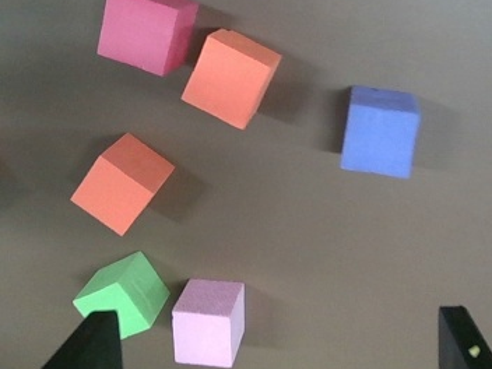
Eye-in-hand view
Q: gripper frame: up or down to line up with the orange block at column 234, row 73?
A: Up
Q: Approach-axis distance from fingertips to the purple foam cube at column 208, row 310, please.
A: ~35.0 cm
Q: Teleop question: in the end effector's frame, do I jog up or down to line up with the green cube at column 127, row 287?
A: Down
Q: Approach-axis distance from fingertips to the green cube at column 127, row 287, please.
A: ~35.7 cm
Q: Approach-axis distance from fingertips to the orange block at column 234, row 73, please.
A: ~29.6 cm
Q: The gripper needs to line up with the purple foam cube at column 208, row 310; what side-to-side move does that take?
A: Left 9.2 cm
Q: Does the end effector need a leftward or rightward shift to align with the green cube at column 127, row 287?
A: Left
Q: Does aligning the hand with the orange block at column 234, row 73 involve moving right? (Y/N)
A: N
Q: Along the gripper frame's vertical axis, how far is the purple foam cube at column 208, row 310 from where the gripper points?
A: Down 17.1 cm
